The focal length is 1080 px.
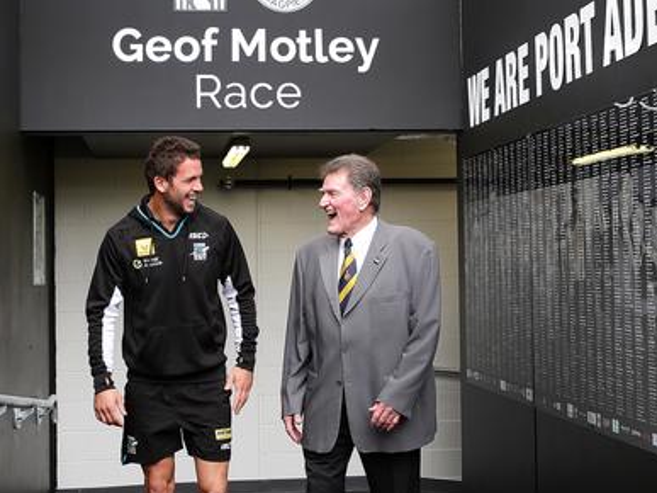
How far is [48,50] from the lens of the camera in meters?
4.90

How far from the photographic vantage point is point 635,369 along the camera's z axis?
306 centimetres

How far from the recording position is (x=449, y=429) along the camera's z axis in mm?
6718

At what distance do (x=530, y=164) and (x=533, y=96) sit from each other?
0.82ft

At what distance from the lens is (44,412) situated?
17.1ft

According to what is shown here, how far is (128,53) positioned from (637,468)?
2996 millimetres

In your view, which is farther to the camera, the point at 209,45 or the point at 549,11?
the point at 209,45

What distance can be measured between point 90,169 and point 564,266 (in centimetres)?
379

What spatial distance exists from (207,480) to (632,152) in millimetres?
1842

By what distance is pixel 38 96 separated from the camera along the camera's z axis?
192 inches

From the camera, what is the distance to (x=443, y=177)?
685 centimetres

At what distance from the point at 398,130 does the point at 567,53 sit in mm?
1516

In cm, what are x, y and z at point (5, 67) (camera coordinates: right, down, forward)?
(-130, -72, 439)

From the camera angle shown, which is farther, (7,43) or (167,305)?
(7,43)

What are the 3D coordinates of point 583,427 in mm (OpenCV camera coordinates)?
(822, 584, 3488)

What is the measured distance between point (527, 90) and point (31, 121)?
87.8 inches

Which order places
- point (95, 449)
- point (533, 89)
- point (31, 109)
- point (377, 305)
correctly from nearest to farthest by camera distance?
point (377, 305) < point (533, 89) < point (31, 109) < point (95, 449)

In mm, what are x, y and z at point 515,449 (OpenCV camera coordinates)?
(733, 796, 4244)

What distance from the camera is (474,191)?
4.81 meters

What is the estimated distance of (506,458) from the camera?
4.35m

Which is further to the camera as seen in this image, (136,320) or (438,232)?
(438,232)

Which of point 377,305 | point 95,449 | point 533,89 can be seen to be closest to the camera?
point 377,305

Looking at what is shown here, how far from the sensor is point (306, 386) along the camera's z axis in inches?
138
